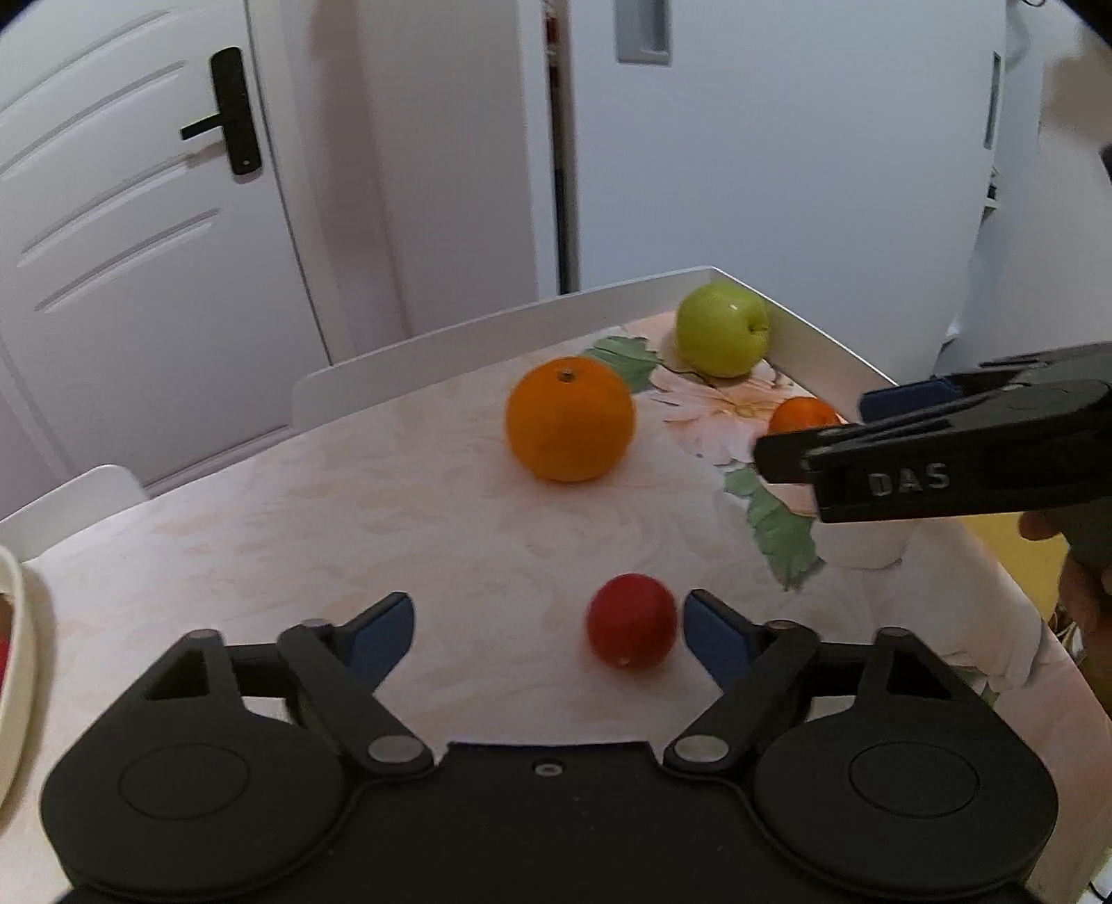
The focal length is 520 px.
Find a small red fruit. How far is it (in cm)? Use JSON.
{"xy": [631, 630], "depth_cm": 15.5}
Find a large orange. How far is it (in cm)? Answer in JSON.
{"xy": [570, 419], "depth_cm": 20.9}
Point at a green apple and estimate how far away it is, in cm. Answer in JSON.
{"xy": [723, 329], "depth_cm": 25.7}
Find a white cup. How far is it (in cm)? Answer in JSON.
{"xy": [862, 543], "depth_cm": 19.5}
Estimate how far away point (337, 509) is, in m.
0.226
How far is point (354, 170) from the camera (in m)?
0.856
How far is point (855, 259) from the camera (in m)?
0.501
